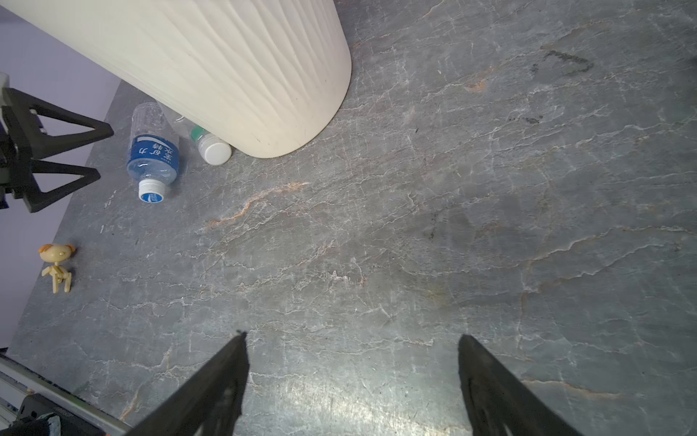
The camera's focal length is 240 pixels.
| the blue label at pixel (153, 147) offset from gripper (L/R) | left 29.7 cm |
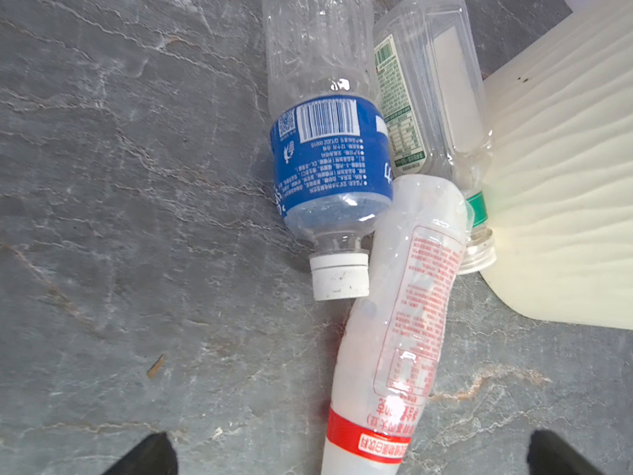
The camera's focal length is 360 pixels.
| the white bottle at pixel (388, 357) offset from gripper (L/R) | right 2.4 cm |
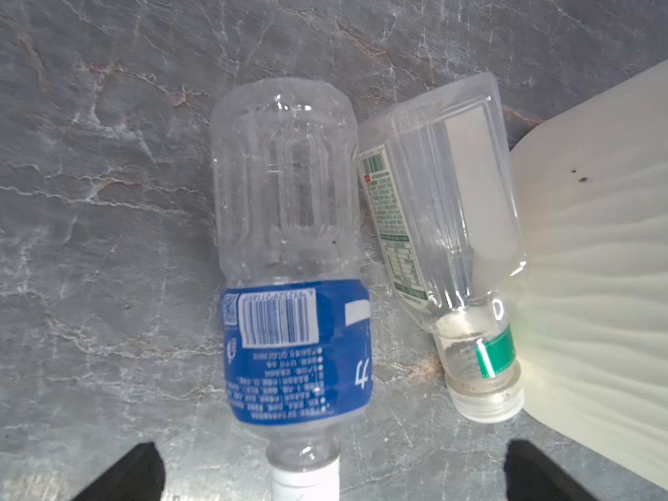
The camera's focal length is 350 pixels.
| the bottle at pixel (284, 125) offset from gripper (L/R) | left 1.4 cm |
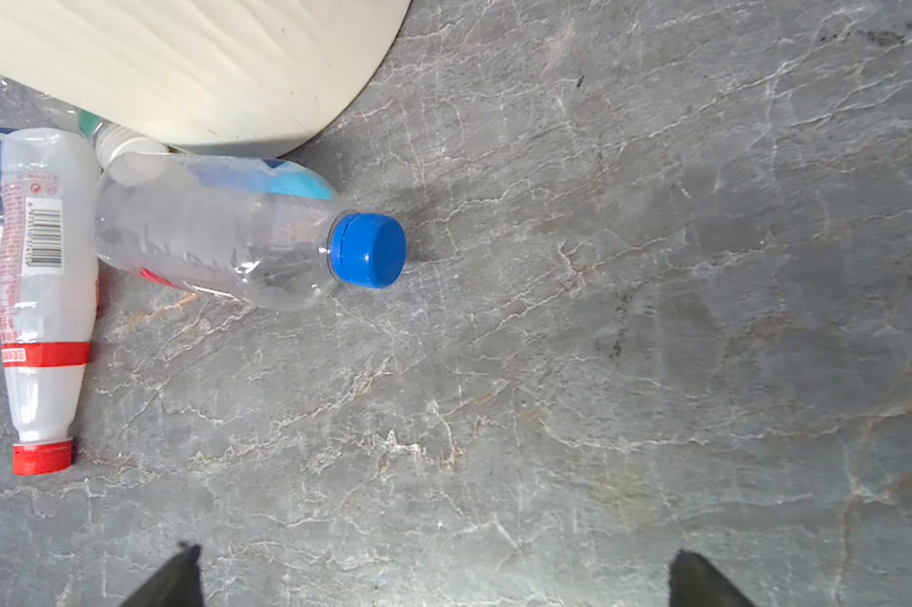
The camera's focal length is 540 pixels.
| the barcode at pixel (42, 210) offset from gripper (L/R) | left 24.3 cm |
